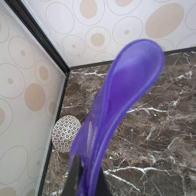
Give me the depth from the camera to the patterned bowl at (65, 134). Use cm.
approximately 35.6 cm
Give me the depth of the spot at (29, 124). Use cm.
approximately 38.5 cm
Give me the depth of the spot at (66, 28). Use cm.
approximately 41.4 cm
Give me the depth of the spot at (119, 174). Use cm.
approximately 32.7 cm
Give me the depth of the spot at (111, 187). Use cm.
approximately 31.9 cm
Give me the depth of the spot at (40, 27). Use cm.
approximately 40.4 cm
